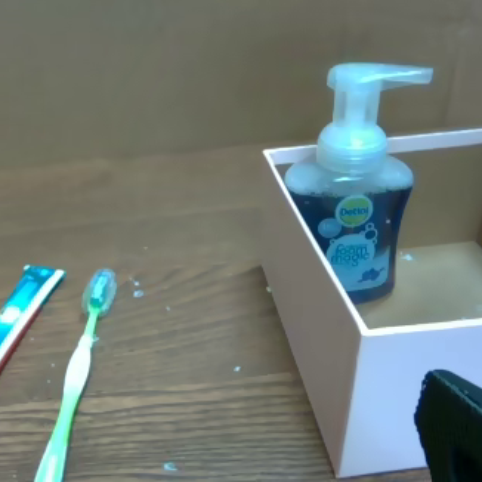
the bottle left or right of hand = right
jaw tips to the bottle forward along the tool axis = 21 cm
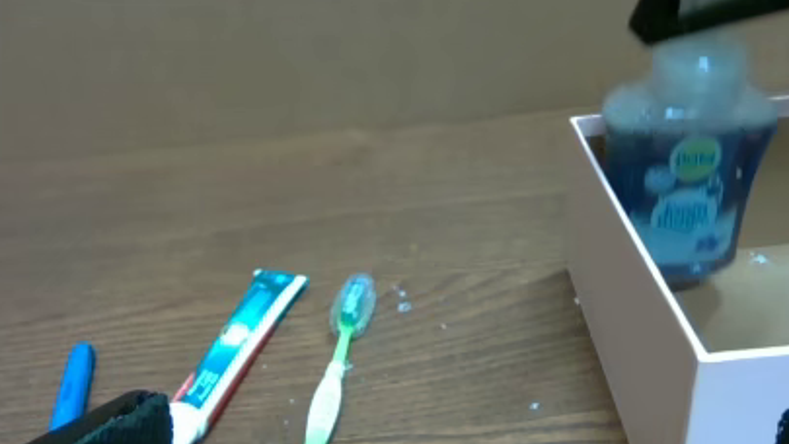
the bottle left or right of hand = right
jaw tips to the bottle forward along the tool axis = 21 cm
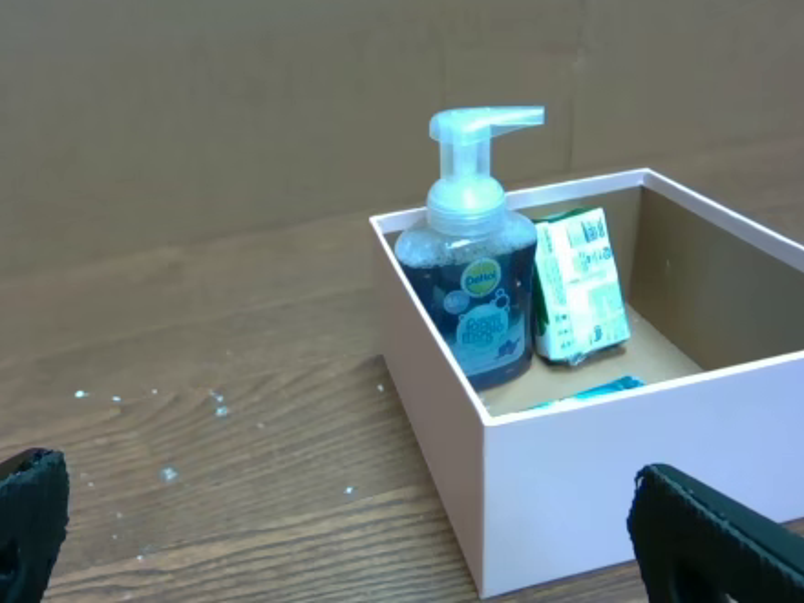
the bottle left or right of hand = right
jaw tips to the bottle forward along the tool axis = 22 cm
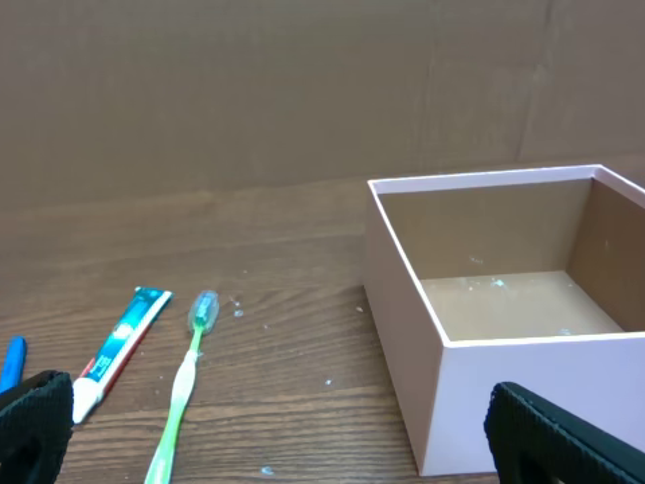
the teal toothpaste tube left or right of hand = left
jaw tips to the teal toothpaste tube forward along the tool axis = 15 cm
